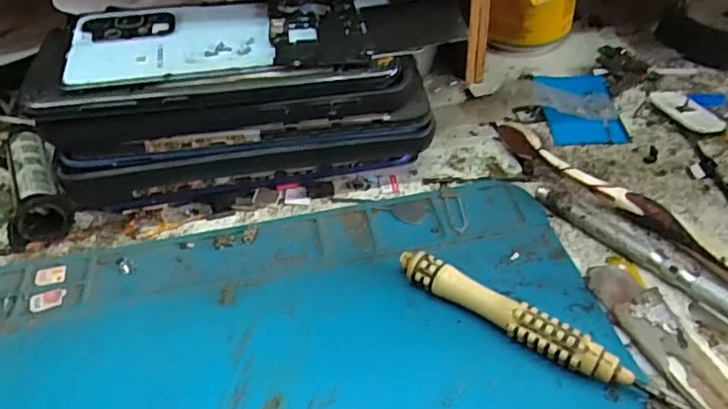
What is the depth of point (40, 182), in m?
0.275
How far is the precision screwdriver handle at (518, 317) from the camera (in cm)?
22.0
